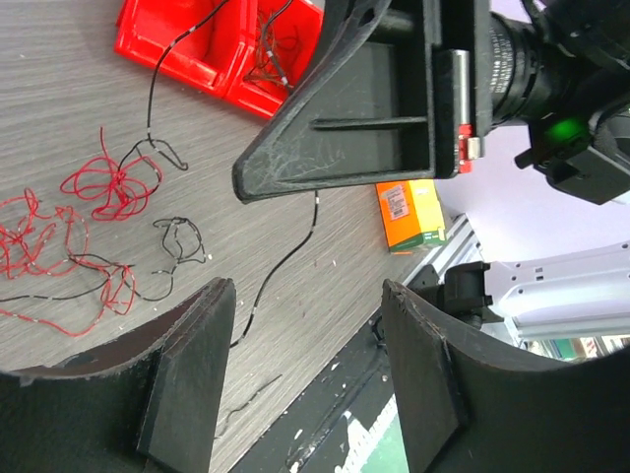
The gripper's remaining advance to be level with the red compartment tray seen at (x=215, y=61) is 39 centimetres.
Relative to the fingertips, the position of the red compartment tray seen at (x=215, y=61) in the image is higher.
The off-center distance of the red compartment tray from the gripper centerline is 12 centimetres left.
